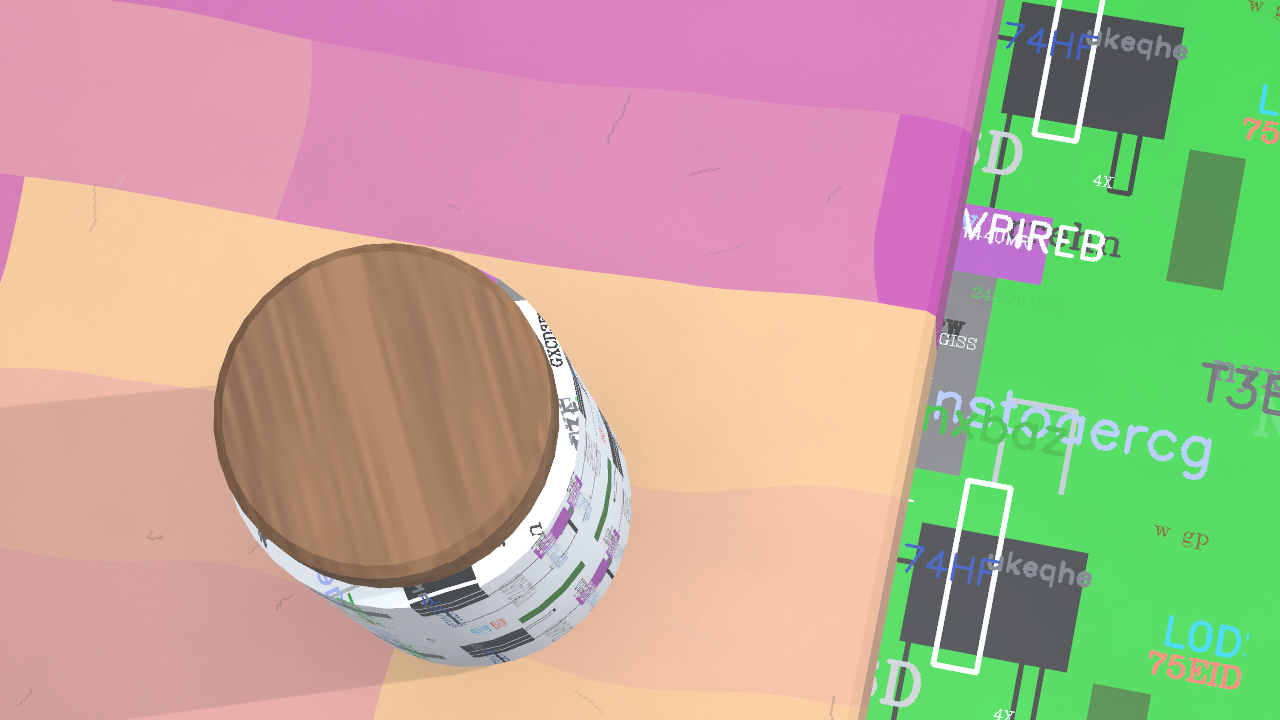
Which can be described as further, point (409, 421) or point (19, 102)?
point (19, 102)

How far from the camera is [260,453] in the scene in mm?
581

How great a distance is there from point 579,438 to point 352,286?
50 mm

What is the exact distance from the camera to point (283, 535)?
1.896 ft

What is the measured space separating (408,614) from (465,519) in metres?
0.034

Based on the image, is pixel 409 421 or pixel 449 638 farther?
pixel 449 638

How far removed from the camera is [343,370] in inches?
22.95

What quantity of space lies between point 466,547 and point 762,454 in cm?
12.2

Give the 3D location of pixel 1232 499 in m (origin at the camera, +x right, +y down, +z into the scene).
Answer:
(0.289, 0.068, 1.612)

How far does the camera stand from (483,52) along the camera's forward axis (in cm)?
70.9

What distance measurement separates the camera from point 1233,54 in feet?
5.447

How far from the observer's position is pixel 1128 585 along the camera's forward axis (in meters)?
1.609

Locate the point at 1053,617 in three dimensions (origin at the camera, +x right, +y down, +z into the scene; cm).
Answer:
(20.2, 12.6, 160.9)

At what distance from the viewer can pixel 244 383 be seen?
585 mm

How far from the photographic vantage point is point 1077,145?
165.9 cm

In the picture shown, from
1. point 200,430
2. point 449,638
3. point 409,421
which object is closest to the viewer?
point 409,421

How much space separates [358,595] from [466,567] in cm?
2.2

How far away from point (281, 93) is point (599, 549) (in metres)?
0.134

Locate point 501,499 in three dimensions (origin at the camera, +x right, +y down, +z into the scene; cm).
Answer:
(-2.4, 2.4, 57.5)

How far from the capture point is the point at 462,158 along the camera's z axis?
0.705m

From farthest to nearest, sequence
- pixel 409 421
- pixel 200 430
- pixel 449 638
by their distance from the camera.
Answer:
pixel 200 430, pixel 449 638, pixel 409 421

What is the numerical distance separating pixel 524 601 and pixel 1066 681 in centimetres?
101.1

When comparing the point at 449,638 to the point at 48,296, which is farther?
the point at 48,296
